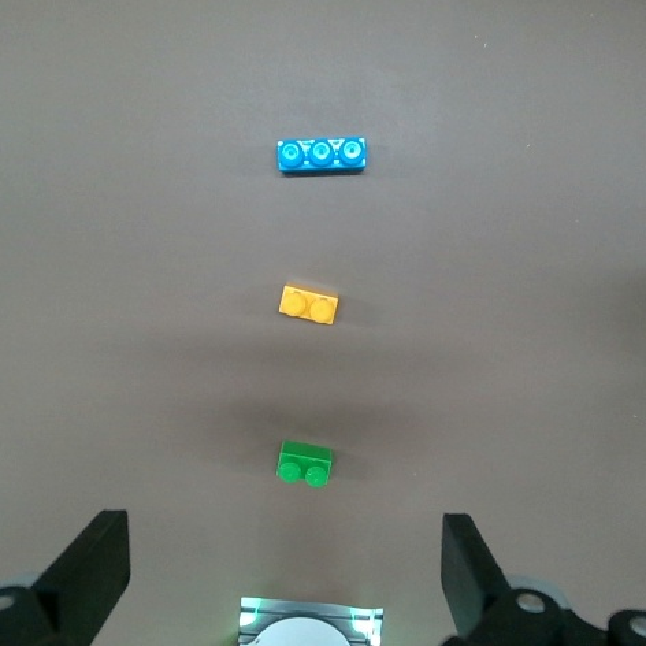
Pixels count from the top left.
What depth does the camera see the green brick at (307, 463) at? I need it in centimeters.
63.3 centimeters
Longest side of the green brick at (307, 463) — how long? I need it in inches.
2.5 inches
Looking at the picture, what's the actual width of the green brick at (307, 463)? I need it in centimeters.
4.4 centimeters
